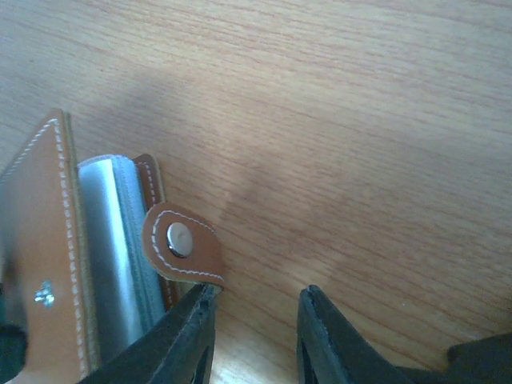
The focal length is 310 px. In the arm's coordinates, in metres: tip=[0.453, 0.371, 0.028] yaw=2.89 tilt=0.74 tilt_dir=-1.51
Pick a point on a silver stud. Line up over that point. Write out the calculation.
Silver stud: at (182, 238)
Going straight down, the gripper lands at: (271, 292)
Gap right in the picture: about -0.017 m
Gap up in the picture: about 0.017 m
Picture right, in the arm's axes = (cos(yaw), sin(yaw)) = (cos(2.89), sin(2.89)) = (-0.969, 0.249)
Picture up, in the arm's axes = (-sin(yaw), cos(yaw)) = (-0.249, -0.969)
Move = gap right * picture right + gap up * picture up = -0.017 * (-0.969, 0.249) + 0.017 * (-0.249, -0.969) = (0.012, -0.021) m
Goal = tip + move = (0.453, 0.371) + (0.012, -0.021) = (0.465, 0.350) m
Distance to move = sqrt(0.012^2 + (-0.021)^2) = 0.024 m
Lined up to begin with (within 0.02 m)? 0.024 >= 0.02, so no
